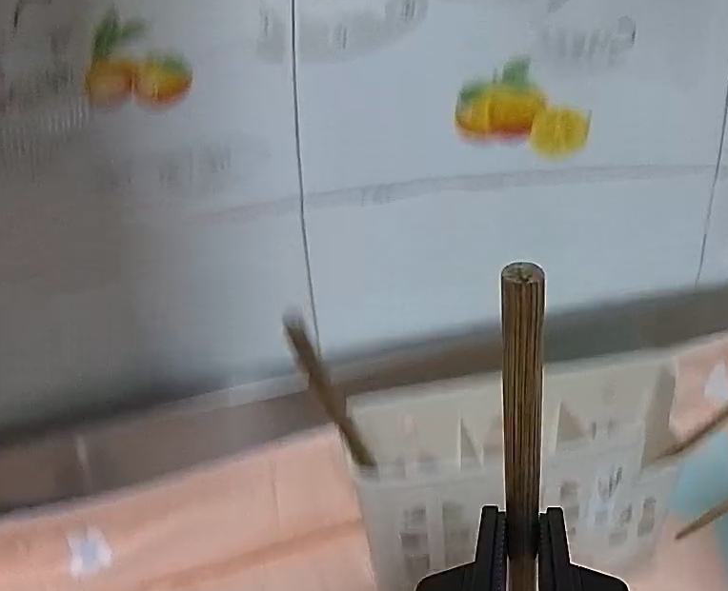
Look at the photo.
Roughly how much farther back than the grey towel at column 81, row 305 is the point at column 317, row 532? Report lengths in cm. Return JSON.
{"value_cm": null}
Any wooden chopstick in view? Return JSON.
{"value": true}
